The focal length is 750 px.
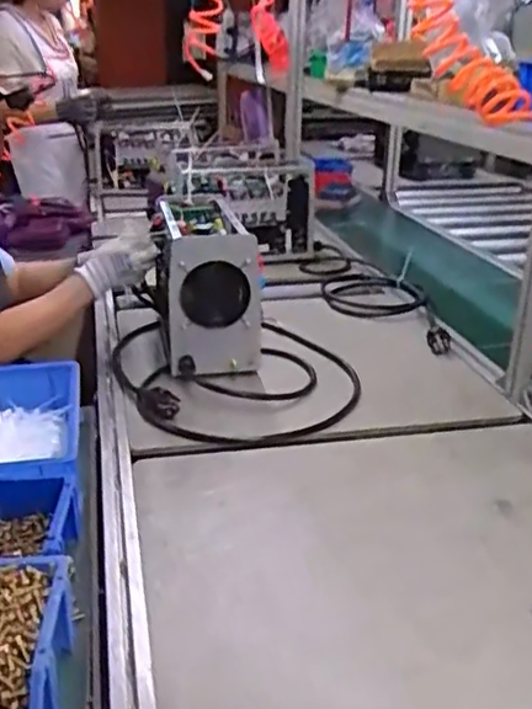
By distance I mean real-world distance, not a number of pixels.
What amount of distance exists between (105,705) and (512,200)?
255.1 centimetres

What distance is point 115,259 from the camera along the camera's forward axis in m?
1.307

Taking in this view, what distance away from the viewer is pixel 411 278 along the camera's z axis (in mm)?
1678

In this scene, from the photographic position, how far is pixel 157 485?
956mm

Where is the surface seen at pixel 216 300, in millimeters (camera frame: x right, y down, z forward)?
(-80, -85, 1210)

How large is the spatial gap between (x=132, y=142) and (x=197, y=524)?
2.086 m

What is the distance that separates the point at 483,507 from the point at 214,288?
1.735 feet

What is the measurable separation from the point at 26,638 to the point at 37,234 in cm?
172.6

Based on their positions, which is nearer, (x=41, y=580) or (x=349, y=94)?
(x=41, y=580)

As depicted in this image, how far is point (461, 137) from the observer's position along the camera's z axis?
151.9cm

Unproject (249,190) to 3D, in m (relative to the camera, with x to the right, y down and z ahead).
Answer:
(-0.040, -0.388, 1.802)

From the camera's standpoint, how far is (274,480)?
991 mm

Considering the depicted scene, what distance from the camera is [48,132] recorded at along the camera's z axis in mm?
2690

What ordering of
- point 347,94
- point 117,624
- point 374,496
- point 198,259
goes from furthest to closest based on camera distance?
point 347,94 → point 198,259 → point 374,496 → point 117,624

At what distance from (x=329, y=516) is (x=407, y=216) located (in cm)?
176.2

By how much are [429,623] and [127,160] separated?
89.03 inches

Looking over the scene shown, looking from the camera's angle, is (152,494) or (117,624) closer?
(117,624)

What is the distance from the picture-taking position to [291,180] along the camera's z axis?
1.810 meters

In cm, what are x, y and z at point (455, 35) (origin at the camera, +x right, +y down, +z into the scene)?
(26.4, -44.7, 109.2)

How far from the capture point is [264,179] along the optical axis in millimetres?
1797

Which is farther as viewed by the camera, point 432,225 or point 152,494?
point 432,225

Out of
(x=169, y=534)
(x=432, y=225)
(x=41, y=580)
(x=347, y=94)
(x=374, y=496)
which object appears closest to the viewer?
(x=41, y=580)

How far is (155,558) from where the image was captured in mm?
799
